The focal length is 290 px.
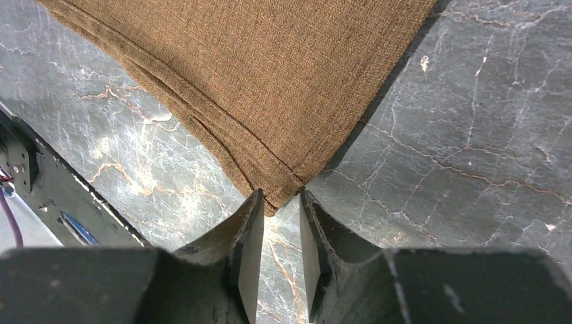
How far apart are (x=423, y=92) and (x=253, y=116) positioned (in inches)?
3.37

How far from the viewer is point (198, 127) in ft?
0.599

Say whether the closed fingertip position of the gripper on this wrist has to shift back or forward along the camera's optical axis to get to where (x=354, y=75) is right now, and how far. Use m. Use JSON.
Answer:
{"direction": "back", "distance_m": 0.020}

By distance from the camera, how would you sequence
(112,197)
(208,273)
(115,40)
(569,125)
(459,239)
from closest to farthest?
(208,273) → (569,125) → (459,239) → (115,40) → (112,197)

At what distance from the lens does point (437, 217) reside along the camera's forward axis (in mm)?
132

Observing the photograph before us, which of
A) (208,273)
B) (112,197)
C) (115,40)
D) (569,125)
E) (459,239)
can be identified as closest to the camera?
(208,273)

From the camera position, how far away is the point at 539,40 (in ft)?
0.326

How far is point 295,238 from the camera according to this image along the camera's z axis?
17.7 cm

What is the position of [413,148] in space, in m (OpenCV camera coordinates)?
(0.057, -0.006, 0.129)

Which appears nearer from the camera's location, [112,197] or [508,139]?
[508,139]

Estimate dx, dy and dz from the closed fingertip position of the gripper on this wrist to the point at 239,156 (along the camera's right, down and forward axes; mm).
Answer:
(-25, -21, 23)

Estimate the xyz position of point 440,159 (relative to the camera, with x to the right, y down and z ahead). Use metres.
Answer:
(0.067, -0.002, 0.125)

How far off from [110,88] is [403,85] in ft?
0.712

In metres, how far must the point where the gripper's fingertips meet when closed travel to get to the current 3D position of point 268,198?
0.021

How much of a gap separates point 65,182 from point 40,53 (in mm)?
130

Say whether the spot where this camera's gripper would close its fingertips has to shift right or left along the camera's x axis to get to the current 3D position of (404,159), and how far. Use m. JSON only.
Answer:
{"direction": "right", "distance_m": 0.056}

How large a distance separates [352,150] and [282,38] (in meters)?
0.064

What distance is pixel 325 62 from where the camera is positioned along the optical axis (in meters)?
0.134

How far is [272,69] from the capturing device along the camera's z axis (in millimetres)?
148

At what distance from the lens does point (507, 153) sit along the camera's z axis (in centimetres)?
11.2

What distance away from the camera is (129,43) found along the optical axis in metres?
0.191

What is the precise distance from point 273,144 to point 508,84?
0.345ft

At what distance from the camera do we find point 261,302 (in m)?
0.208

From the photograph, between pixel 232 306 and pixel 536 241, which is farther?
pixel 536 241

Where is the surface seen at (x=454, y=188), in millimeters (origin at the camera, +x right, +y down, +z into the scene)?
(73, 11, 125)

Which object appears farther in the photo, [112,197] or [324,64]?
[112,197]

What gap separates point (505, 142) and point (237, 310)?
0.114m
